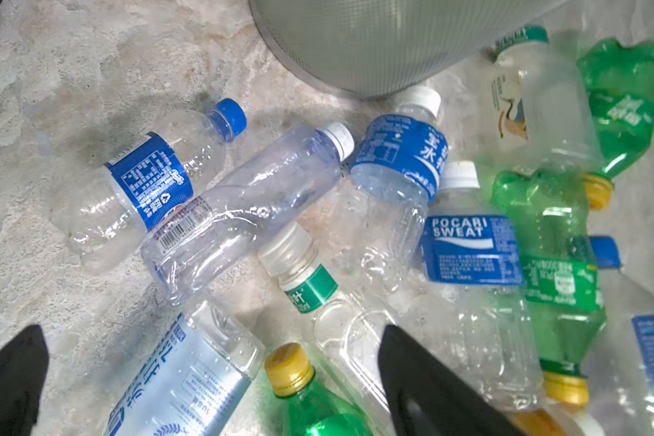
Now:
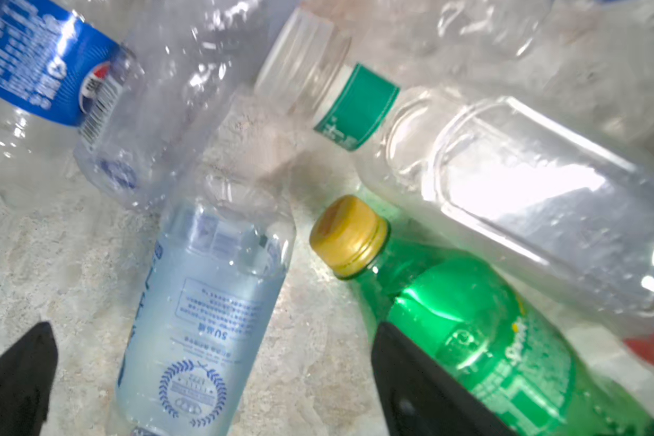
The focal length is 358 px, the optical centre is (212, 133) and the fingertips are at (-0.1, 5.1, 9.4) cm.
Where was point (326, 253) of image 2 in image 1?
[273, 375]
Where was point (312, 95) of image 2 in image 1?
[292, 272]
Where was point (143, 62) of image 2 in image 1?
[213, 214]
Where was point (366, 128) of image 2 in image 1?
[315, 303]
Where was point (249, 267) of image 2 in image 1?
[239, 365]
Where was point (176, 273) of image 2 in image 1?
[191, 354]
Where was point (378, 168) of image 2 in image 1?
[309, 334]
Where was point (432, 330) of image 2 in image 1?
out of view
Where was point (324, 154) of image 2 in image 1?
[279, 312]
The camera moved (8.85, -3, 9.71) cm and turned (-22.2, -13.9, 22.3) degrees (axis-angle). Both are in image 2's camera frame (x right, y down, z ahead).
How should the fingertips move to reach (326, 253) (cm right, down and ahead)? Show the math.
Match in image 1: (273, 375)
Lens distortion: small
Corrected for the turn = (273, 375) rotated by (22.2, 13.9, -22.3) degrees = (410, 171)
Parallax in x = 410 - 326 = 84 px
Pixels from centre = 410 - 212 = 198 px
Depth = (focal length × move right - pixels from centre × move ahead) / parallax = (358 × 8.85 - 198 × 9.71) / 84 = (3168.3 - 1922.58) / 84 = 1245.72 / 84 = 14.8 cm
Right of the camera ≈ 4.7 cm
Down from the camera ≈ 4.6 cm
Offset = (right, down, depth) - fingertips = (4.7, 4.6, 14.8) - (-0.1, 5.1, 9.4) = (4.8, -0.5, 5.4) cm
Between the fingers? no
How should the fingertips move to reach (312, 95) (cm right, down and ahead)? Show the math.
Match in image 1: (292, 272)
Lens distortion: small
Corrected for the turn = (292, 272) rotated by (22.2, 13.9, -22.3) degrees = (405, 77)
Parallax in x = 405 - 312 = 93 px
Pixels from centre = 405 - 212 = 193 px
Depth = (focal length × move right - pixels from centre × move ahead) / parallax = (358 × 8.85 - 193 × 9.71) / 93 = (3168.3 - 1874.03) / 93 = 1294.27 / 93 = 13.9 cm
Right of the camera = (x - centre x) × depth / focal length = (312 - 212) × 13.9 / 358 = 3.9 cm
Down from the camera = (y - centre y) × depth / focal length = (95 - 133) × 13.9 / 358 = -1.5 cm
Offset = (right, down, depth) - fingertips = (3.9, -1.5, 13.9) - (-0.1, 5.1, 9.4) = (4.0, -6.6, 4.5) cm
Between the fingers? no
